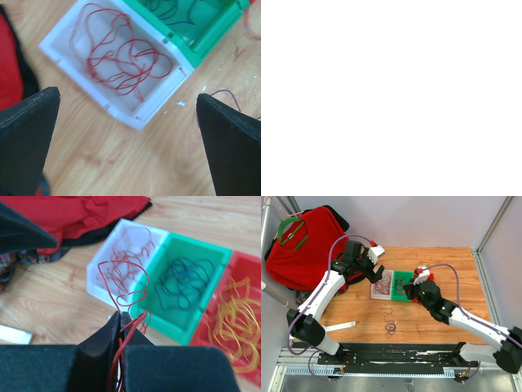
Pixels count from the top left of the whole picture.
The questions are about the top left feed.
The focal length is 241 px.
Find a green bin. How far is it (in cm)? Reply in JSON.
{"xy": [216, 27], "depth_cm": 33.4}
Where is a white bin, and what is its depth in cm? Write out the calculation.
Position in the image: (55, 48)
Endpoints: (66, 13), (166, 100)
Size in the image = sqrt((166 - 66)^2 + (100 - 13)^2) = 133 px
Actual size: about 18.3 cm
Depth = focal length * actual size / size in the image = 241 * 18.3 / 133 = 33.2 cm
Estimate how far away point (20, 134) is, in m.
0.098
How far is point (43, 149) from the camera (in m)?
0.124
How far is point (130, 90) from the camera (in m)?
0.381
